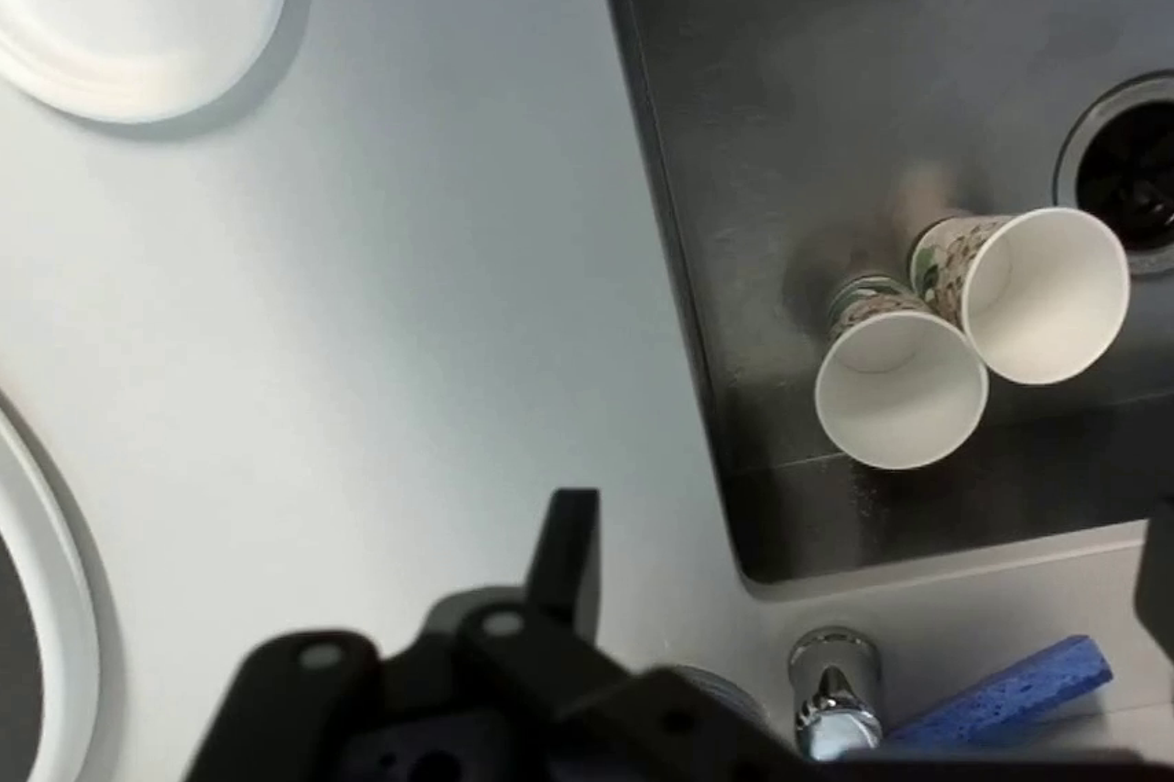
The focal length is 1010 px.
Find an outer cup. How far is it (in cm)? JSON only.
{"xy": [1022, 274], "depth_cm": 58.6}
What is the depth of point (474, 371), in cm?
46.8
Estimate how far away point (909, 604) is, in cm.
50.6
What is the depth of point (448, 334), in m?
0.462
